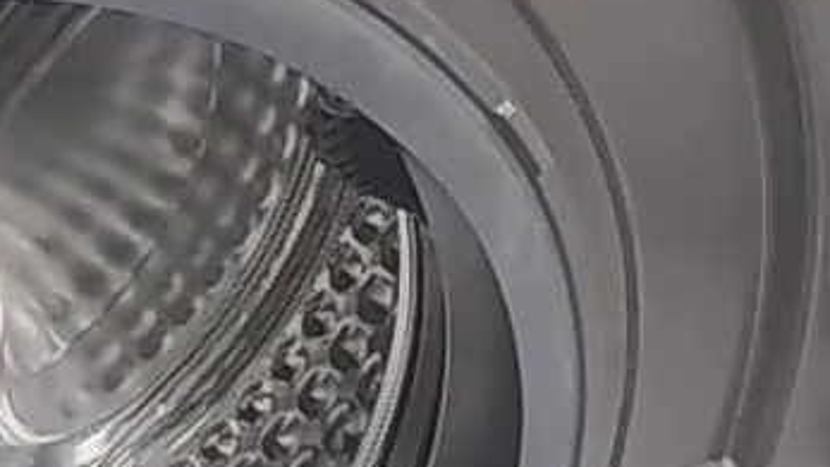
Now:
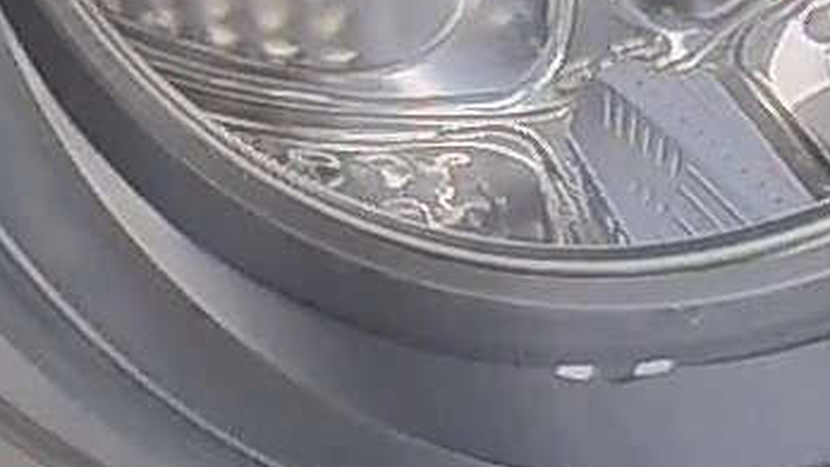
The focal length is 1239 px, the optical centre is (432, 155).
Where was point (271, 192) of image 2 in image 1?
out of view
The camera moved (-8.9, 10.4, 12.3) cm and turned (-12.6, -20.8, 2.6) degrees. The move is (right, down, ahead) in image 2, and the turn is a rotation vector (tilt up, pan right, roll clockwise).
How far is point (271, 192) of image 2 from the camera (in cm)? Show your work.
In image 1: out of view, so can't triangulate
Depth by eye ≈ 25.4 cm
